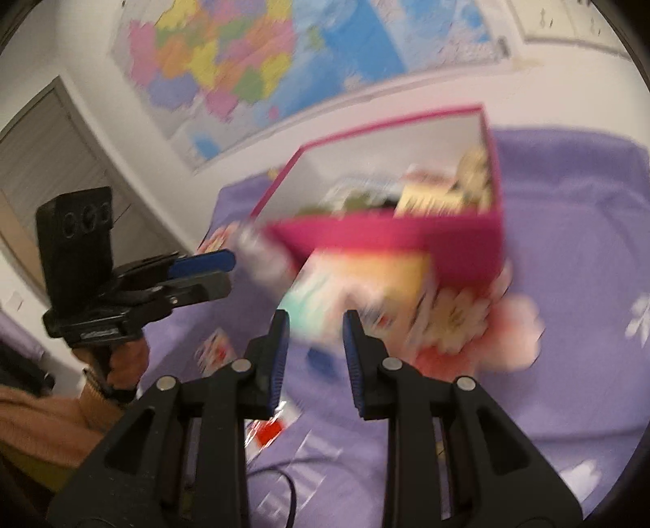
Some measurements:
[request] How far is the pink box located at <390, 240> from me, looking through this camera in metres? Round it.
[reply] 0.19
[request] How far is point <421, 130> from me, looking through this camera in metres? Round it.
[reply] 0.26
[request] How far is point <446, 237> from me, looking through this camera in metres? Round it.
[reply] 0.16
